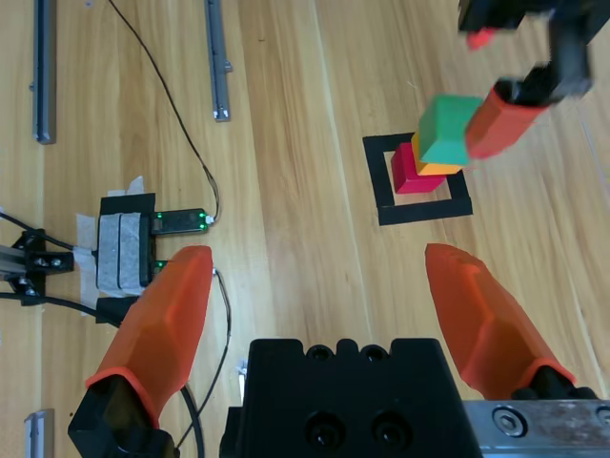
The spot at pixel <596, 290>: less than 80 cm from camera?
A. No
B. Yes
B
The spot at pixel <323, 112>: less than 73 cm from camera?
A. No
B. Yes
B
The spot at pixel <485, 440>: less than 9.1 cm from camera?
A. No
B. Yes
B
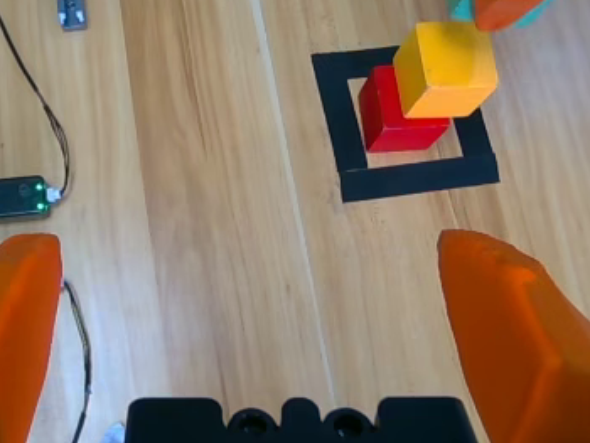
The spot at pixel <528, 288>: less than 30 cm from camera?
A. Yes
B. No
A
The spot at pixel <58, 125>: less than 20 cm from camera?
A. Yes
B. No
B
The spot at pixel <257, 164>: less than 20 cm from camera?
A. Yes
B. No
B
